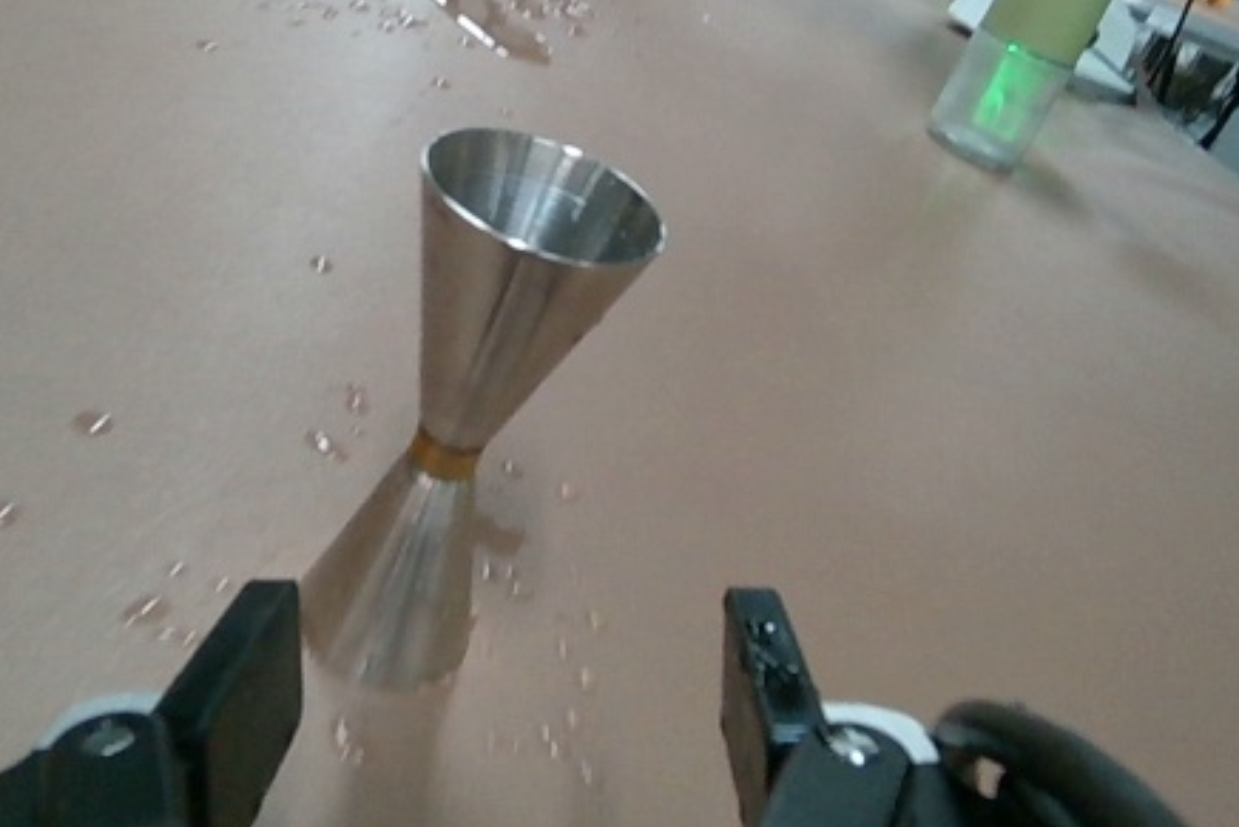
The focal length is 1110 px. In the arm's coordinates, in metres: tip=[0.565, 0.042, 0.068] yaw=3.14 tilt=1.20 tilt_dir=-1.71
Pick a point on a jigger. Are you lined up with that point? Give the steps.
Jigger: pixel (481, 387)
Spot straight below the gripper: below the picture
Offset right in the picture ≈ -0.011 m
Offset up in the picture ≈ 0.058 m
Picture right, in the arm's axes = (cos(yaw), sin(yaw)) = (cos(3.14), sin(3.14)) = (-1.000, 0.002)
Picture up, in the arm's axes = (-sin(yaw), cos(yaw)) = (-0.002, -1.000)
Move = offset right × picture right + offset up × picture up = -0.011 × (-1.000, 0.002) + 0.058 × (-0.002, -1.000) = (0.011, -0.058) m
Target = tip + move = (0.565, 0.042) + (0.011, -0.058) = (0.576, -0.016) m
Distance to move = √(0.011² + (-0.058)²) = 0.059 m
Lined up (within 0.02 m)? 0.059 ≥ 0.02, so no
